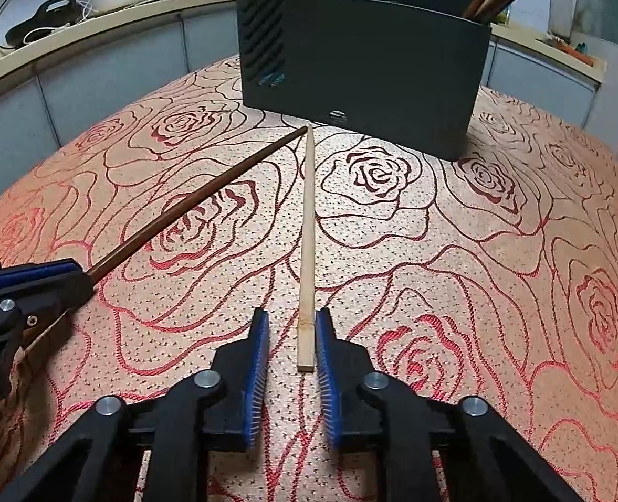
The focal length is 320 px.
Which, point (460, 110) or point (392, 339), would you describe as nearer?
point (392, 339)

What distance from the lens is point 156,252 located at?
156 millimetres

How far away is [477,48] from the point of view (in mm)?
165

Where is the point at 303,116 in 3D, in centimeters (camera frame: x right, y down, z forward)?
(-0.4, -12.0, 27.1)

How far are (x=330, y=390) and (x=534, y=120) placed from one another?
0.462 meters

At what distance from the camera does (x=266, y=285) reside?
147mm

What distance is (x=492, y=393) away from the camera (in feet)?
0.367

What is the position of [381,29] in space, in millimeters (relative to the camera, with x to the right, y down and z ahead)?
(54, -156, 187)

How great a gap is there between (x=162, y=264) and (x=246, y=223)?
51 millimetres

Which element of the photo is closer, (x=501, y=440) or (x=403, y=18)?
(x=501, y=440)

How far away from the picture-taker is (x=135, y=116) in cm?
28.0

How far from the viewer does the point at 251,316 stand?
0.443 ft

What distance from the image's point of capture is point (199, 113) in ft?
0.913

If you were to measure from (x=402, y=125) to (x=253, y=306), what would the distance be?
18.5 cm

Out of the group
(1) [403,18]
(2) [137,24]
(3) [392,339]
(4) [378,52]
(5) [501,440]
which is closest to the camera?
(5) [501,440]

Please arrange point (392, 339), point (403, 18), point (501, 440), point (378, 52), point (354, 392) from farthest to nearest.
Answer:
point (378, 52) → point (403, 18) → point (392, 339) → point (354, 392) → point (501, 440)

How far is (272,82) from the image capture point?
0.260m

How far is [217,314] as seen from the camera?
134 millimetres

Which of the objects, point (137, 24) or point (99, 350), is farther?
point (137, 24)

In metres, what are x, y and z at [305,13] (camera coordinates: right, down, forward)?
(0.000, -0.182, 0.200)

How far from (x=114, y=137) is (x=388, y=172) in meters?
0.243

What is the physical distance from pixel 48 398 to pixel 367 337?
0.144 metres

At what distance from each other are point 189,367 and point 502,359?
0.136m
